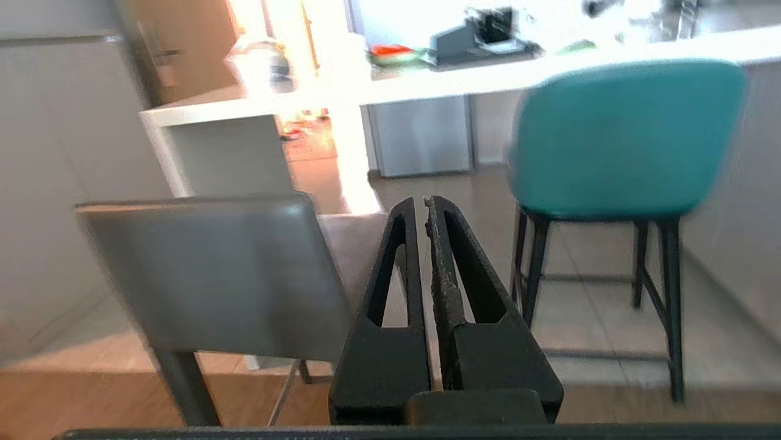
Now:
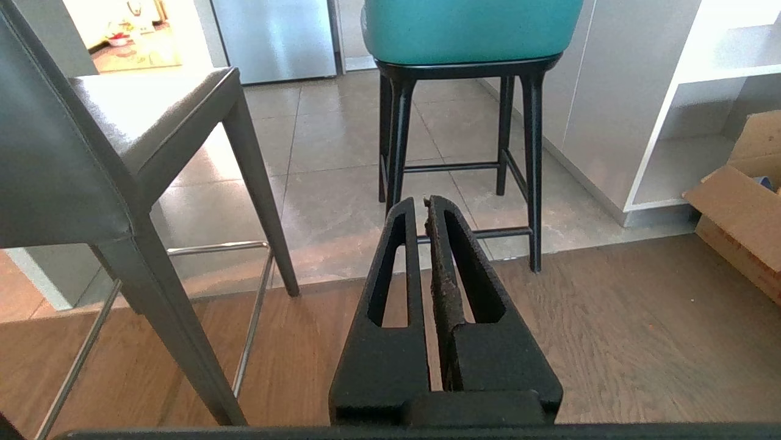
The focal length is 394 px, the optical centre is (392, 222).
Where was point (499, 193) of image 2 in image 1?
[635, 306]
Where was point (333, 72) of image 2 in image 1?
[467, 166]
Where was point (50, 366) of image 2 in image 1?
[244, 416]
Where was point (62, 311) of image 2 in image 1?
[253, 371]
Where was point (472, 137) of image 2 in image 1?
[606, 241]
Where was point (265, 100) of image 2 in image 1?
[407, 192]
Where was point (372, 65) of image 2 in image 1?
[504, 159]
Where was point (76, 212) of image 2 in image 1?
[328, 345]
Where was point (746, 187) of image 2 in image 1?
out of view
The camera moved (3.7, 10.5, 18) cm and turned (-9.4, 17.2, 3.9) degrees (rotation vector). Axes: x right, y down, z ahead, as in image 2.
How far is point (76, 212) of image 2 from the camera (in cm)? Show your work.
In image 1: (328, 345)
Lens distortion: small
Without the rotation = (328, 345) rotated by (9.4, -17.2, -3.9) degrees = (209, 293)
Shift in x = 209 − 76 = 133 px
Pixels from centre = 209 − 392 = -183 px
Depth = (focal length × move right − pixels from centre × move ahead) / shift = (394 × 3.7 − (-183) × 18) / 133 = (1457.8 − (-3294)) / 133 = 4751.8 / 133 = 35.7 cm
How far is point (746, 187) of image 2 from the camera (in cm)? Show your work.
In image 1: out of view, so can't triangulate
Estimated depth ≈ 93.4 cm
